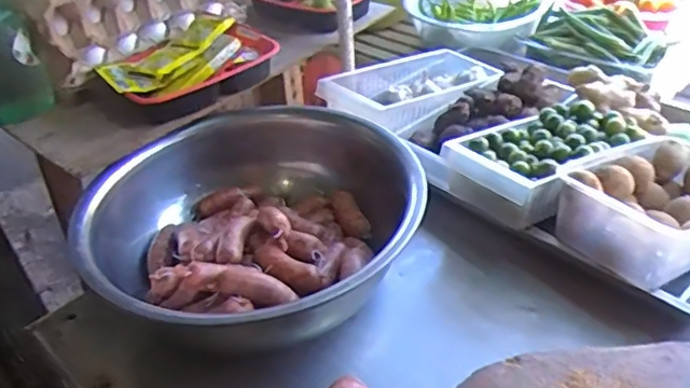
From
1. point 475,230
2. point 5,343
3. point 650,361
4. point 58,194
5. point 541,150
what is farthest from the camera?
point 5,343

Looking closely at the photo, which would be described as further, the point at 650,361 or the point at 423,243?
the point at 423,243

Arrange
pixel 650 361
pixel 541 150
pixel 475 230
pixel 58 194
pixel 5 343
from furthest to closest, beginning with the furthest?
pixel 5 343 → pixel 58 194 → pixel 475 230 → pixel 541 150 → pixel 650 361

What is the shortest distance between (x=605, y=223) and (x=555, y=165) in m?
0.086

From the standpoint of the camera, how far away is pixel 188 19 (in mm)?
890

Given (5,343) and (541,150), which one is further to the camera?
(5,343)

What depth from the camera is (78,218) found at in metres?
0.648

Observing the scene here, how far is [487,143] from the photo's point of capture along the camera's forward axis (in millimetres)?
755

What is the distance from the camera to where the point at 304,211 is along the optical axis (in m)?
0.808

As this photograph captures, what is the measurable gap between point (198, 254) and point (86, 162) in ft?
0.643

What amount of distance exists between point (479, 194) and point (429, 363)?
0.212 metres

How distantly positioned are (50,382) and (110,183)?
0.786m

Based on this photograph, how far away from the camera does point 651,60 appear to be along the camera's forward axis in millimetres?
1007

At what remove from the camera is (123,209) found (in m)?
0.744

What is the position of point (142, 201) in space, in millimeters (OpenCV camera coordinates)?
(-250, 9, 765)

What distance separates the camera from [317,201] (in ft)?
2.682

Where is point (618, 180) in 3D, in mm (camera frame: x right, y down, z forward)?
(308, -15, 698)

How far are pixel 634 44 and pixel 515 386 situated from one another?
2.522ft

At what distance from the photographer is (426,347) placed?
0.688 m

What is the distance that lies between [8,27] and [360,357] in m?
0.588

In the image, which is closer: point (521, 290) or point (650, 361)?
point (650, 361)

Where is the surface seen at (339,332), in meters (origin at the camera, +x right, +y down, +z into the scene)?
(-0.006, 0.146, 0.650)

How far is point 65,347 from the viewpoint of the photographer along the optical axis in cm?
71.3
